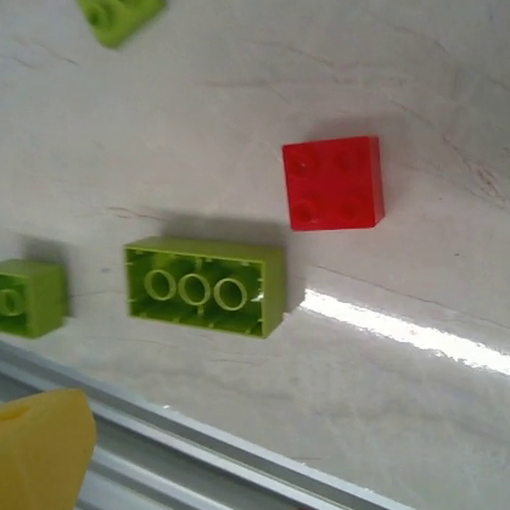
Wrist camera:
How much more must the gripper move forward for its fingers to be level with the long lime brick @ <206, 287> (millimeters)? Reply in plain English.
Projected onto the approach axis, the distance from the fingertips to the long lime brick @ <206, 287> comes to 92 millimeters.

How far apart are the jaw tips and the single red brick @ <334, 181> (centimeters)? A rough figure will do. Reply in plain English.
Straight-line range from the fingertips to the single red brick @ <334, 181>: 9 centimeters.

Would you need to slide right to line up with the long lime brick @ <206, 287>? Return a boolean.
False

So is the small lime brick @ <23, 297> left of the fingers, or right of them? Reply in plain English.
To grasp the small lime brick @ <23, 297>, the jaws have to slide left.

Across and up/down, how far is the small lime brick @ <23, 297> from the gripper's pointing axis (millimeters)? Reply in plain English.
In the gripper frame, pointing the fingers straight at the small lime brick @ <23, 297> calls for a shift of 139 millimeters left and 53 millimeters down.

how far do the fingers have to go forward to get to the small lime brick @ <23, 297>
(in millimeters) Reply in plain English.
The small lime brick @ <23, 297> lies ahead of the gripper tips, along the gripper axis, by 117 millimeters.

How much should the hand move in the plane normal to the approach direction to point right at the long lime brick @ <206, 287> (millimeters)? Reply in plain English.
In the tool frame, pointing the fingers straight at the long lime brick @ <206, 287> calls for a shift of 45 millimeters left and 31 millimeters down.

